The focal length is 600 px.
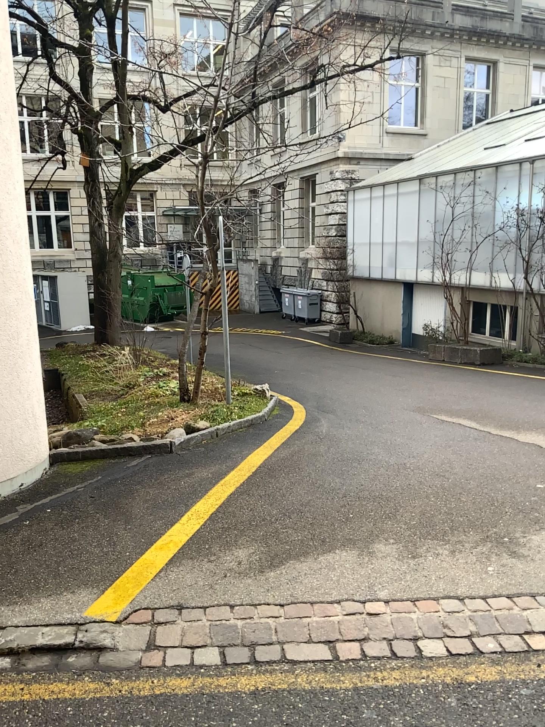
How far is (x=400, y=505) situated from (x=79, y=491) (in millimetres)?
2123

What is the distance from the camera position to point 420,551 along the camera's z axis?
321cm

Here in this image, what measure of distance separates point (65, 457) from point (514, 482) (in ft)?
11.2

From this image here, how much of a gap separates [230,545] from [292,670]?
3.35 ft

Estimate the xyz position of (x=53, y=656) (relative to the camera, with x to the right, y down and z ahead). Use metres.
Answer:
(-0.86, 1.19, 2.39)

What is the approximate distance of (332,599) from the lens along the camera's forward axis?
2.76m

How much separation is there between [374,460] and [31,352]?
9.04 ft

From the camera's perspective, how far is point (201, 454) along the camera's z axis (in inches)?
195

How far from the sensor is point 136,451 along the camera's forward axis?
500cm

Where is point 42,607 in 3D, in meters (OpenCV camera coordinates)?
(-1.01, 1.11, 2.66)

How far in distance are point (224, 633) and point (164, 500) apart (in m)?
1.50

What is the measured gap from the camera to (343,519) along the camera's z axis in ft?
12.0

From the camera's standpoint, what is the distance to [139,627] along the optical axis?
2.54 meters

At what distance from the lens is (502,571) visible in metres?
3.00

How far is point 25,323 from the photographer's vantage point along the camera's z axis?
4.23m

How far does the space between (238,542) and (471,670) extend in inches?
54.1

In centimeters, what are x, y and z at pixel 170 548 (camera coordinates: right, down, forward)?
(-54, 103, 321)

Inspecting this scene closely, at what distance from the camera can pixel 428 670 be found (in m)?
2.33
